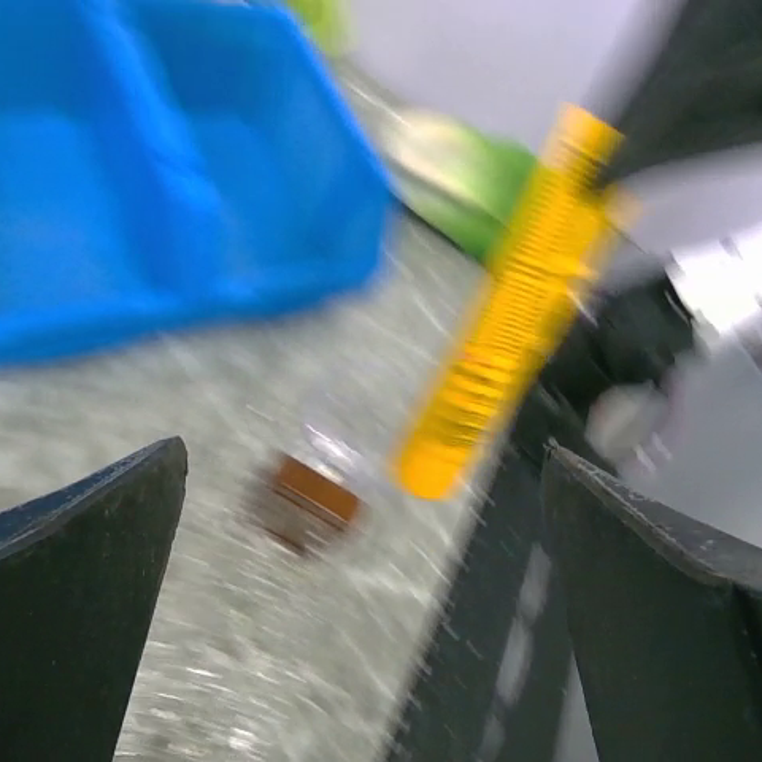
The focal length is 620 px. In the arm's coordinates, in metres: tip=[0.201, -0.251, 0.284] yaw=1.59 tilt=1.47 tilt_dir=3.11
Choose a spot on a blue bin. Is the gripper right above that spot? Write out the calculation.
Blue bin: pixel (76, 221)
Going straight down, the gripper lands at: (183, 647)
Offset right in the image ≈ -0.131 m
Offset up in the image ≈ 0.280 m
Image right, in the arm's axes = (cos(yaw), sin(yaw)) = (cos(1.59), sin(1.59)) = (-0.019, 1.000)
Image up, in the arm's axes = (-sin(yaw), cos(yaw)) = (-1.000, -0.019)
Move = offset right · image right + offset up · image up = -0.131 · (-0.019, 1.000) + 0.280 · (-1.000, -0.019) = (-0.278, -0.136) m
New position = tip + move = (0.201, -0.251) + (-0.278, -0.136) = (-0.077, -0.387) m
Length of the move = √((-0.278)² + (-0.136)²) = 0.309 m
Lined up (within 0.02 m)? 0.309 ≥ 0.02, so no
